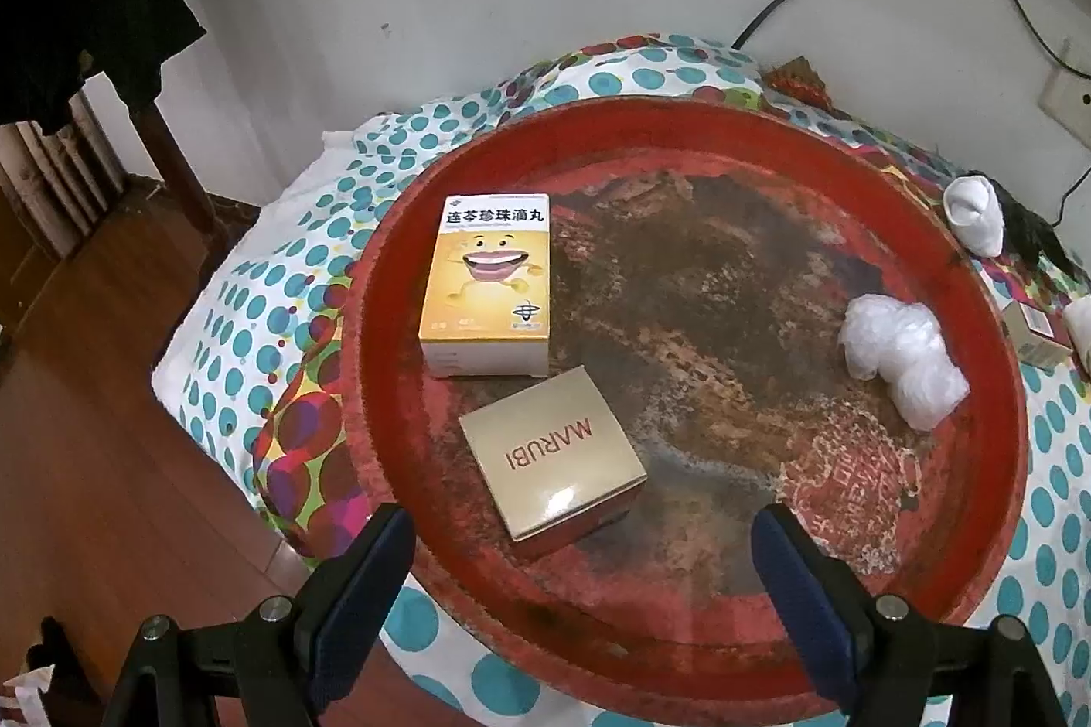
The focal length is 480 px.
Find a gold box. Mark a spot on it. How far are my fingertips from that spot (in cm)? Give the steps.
Where the fingertips would meet: at (582, 505), depth ≈ 13.1 cm
Gold box: at (561, 468), depth ≈ 13.6 cm
Forward = object depth - fingertip depth = 13.6 - 13.1 = 0.5 cm
Right of the fingertips ≈ -0.6 cm
Down from the fingertips ≈ -1.0 cm
Total distance = sqrt(forward^2 + right^2 + down^2) = sqrt(0.5^2 + (-0.6)^2 + (-1.0)^2) = 1.3 cm
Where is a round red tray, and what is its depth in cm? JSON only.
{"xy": [716, 240], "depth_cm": 24.8}
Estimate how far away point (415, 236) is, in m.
0.209
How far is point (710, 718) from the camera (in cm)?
10.6
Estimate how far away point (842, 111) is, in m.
0.357
